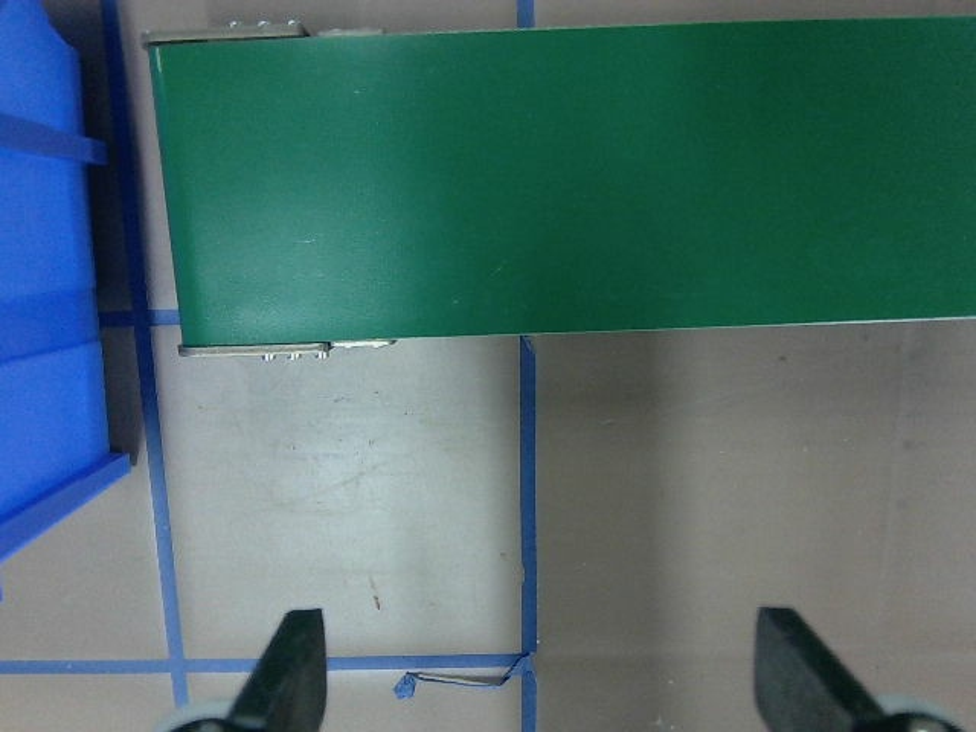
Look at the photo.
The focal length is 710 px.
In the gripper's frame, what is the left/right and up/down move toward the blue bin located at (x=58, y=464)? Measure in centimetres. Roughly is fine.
25 left; 2 down
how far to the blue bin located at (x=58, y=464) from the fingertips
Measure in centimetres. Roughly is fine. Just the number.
34
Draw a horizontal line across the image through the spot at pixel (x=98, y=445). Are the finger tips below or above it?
below
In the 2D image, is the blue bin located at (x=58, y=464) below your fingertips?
no
